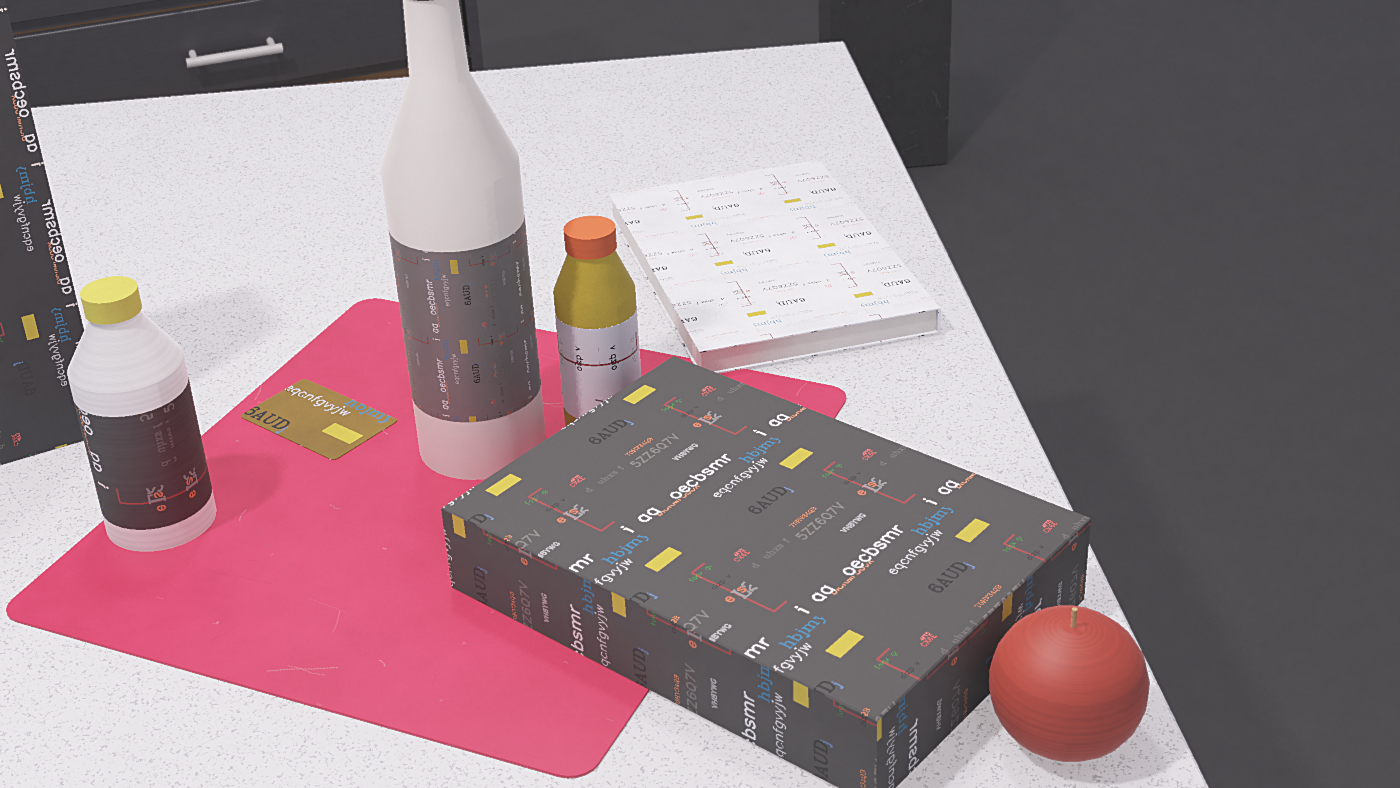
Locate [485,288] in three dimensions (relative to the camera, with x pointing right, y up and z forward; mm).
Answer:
(-118, 58, 1063)

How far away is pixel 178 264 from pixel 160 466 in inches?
14.00

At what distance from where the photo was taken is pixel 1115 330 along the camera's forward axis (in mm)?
2537

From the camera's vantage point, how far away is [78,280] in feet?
4.46

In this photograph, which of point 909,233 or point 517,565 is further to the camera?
point 909,233

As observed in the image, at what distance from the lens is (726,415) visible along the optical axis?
3.527ft

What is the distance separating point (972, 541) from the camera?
967 mm

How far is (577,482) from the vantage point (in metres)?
1.02

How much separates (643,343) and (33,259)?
37.8cm

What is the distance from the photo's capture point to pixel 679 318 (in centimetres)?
125.0

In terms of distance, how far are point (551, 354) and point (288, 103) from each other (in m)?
0.49

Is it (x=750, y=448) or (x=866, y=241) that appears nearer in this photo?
(x=750, y=448)

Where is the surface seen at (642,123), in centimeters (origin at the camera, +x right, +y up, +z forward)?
(-4.6, 21.7, 155.0)

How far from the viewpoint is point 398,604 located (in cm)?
102.9

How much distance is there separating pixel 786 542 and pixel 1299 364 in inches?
64.74

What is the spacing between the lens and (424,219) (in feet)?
3.40

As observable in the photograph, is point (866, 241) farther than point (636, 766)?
Yes
